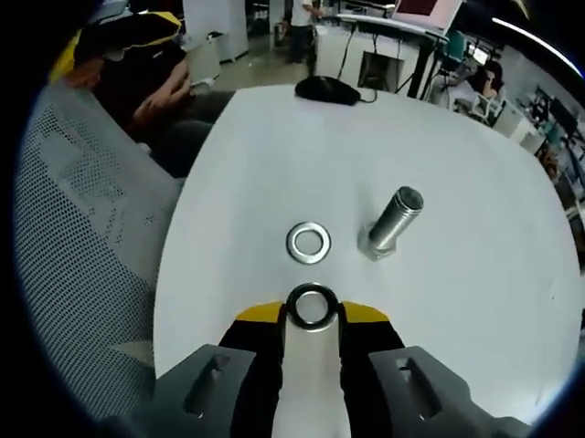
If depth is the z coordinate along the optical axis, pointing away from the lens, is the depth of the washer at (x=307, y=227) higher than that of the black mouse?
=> no
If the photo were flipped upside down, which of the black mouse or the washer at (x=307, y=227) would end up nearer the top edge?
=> the washer
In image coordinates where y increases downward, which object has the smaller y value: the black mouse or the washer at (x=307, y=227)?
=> the black mouse
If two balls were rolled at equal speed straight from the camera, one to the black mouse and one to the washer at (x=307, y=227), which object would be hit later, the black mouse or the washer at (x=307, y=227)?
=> the black mouse
